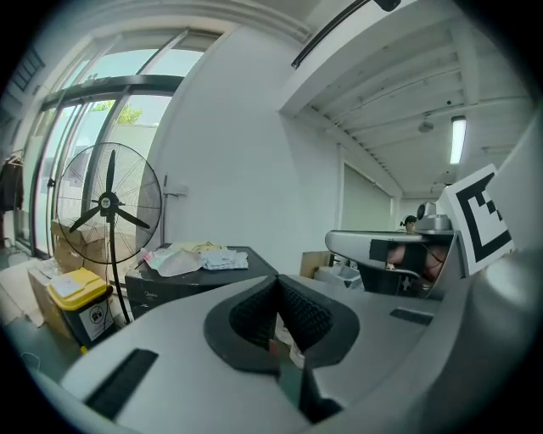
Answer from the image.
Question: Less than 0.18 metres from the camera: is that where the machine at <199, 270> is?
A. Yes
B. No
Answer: B

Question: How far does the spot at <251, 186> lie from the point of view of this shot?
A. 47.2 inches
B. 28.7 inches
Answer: A

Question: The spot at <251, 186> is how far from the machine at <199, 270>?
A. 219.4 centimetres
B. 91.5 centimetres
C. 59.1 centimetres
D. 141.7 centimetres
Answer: B

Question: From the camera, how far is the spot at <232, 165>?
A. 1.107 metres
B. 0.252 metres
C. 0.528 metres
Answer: A

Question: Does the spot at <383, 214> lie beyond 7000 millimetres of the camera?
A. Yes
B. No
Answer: B

